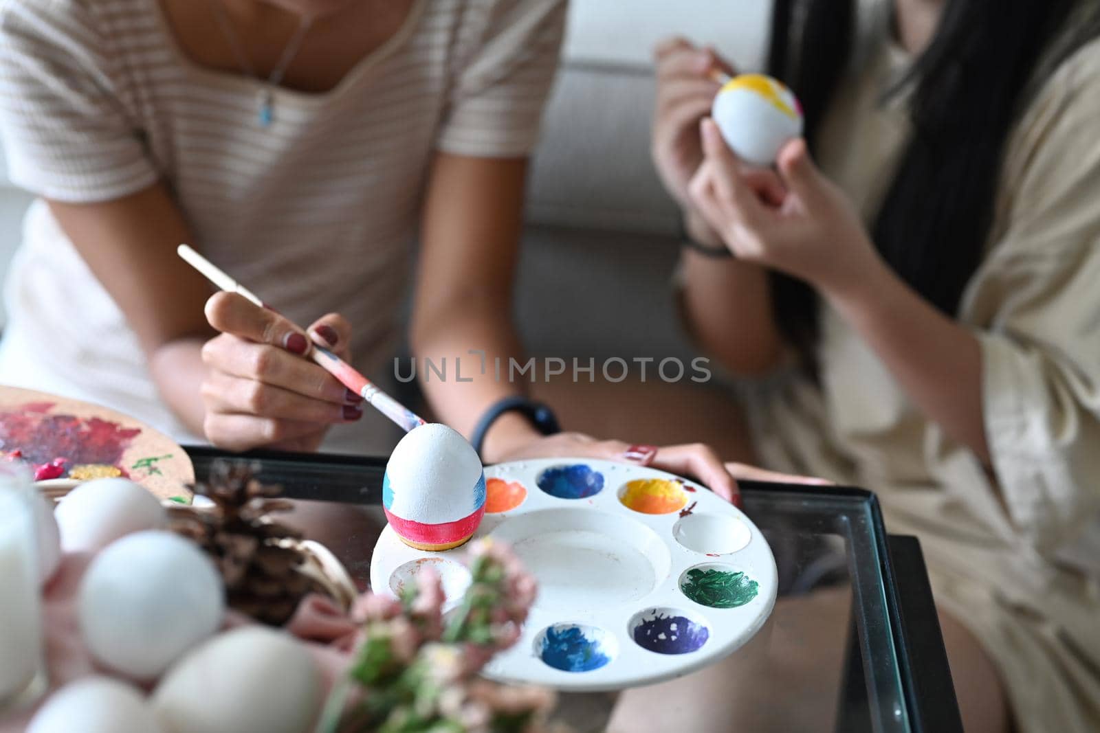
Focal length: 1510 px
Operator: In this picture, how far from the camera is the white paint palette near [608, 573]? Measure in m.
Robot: around 0.660 m
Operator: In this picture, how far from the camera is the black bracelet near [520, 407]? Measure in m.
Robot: around 0.839 m
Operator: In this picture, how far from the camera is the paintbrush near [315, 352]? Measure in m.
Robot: around 0.719 m
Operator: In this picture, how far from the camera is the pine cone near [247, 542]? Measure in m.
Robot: around 0.535 m
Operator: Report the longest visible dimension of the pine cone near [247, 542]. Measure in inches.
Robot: around 2.4 in
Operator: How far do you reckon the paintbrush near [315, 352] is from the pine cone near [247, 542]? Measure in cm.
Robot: around 19.6 cm
